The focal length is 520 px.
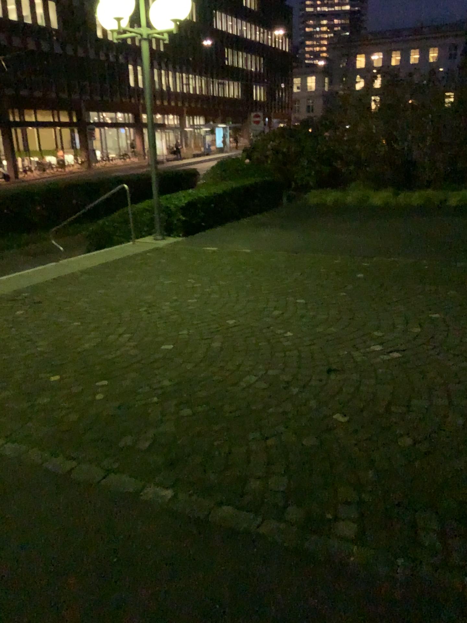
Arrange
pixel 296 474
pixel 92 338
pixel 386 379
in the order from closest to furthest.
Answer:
1. pixel 296 474
2. pixel 386 379
3. pixel 92 338

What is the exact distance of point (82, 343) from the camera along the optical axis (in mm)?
4312

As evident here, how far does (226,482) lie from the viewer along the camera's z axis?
8.05 feet

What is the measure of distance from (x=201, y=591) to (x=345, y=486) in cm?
85

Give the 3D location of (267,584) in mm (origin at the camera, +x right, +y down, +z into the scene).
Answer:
(127, 1009, 1872)

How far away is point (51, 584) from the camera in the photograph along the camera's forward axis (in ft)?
6.27

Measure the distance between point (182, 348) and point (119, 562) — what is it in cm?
221

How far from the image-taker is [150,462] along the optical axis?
2.63 metres

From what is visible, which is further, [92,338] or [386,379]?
[92,338]

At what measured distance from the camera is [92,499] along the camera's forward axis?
2.37 metres

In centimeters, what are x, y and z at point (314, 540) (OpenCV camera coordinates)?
(33, 94, 207)

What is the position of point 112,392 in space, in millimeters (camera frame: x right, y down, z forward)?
(-796, 575, 3420)

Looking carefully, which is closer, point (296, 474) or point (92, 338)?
point (296, 474)

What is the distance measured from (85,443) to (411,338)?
2.59 m

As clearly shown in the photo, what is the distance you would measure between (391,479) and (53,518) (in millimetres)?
1532

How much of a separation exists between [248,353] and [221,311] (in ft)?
3.49

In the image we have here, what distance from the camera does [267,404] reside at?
10.4 ft

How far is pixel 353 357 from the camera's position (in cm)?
379

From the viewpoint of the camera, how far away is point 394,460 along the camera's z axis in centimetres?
255

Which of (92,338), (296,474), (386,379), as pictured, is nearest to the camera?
(296,474)

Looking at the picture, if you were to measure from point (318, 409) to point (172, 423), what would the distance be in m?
0.86

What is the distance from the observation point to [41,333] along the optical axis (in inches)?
182
